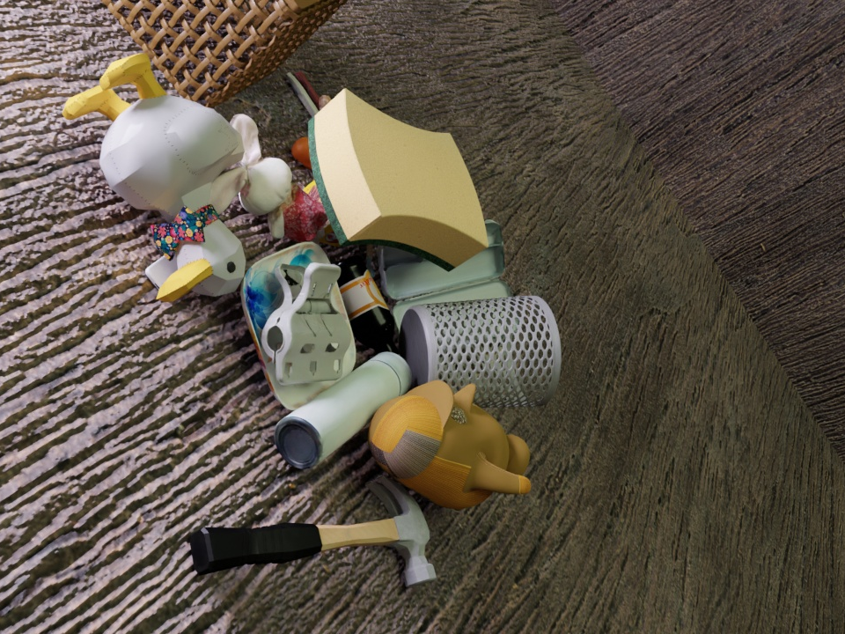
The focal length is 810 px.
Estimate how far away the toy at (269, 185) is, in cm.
106.4
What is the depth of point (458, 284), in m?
1.189
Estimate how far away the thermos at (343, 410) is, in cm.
99.4
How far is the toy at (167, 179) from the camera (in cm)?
90.6
